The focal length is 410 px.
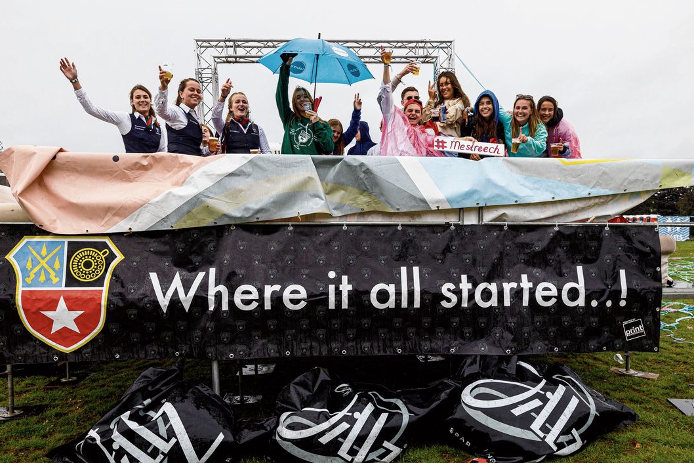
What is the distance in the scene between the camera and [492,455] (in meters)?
3.01

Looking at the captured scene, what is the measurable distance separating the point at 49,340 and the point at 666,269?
542cm

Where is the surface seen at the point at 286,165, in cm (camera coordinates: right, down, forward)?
(-49, -53, 337)

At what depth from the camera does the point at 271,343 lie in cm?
332

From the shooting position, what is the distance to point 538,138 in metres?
4.39

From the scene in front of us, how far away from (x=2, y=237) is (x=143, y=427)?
73.5 inches

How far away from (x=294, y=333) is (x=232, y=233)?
96 cm

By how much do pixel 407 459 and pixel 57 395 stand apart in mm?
3865

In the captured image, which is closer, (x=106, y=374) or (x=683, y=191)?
(x=106, y=374)

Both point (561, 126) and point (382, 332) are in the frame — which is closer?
point (382, 332)

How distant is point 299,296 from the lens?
3.32 m

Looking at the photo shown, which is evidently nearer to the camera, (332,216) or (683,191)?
(332,216)

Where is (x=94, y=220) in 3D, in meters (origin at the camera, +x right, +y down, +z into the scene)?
(-1.99, -0.09, 3.25)

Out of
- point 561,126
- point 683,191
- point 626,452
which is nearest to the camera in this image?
point 626,452

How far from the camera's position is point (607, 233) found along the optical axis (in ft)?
12.0

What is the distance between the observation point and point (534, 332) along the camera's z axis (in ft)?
11.5

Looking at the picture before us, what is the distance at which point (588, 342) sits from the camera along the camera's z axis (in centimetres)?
356

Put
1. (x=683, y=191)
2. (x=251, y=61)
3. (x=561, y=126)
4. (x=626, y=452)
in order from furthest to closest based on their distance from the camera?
(x=683, y=191) > (x=251, y=61) > (x=561, y=126) > (x=626, y=452)

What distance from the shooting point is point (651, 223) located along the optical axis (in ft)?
12.0

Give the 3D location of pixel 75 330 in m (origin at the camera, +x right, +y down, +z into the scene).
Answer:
(-2.11, 0.77, 3.18)

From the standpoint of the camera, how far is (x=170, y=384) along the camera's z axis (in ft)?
10.5

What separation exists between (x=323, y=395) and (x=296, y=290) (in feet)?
2.77

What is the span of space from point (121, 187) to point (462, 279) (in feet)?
9.45
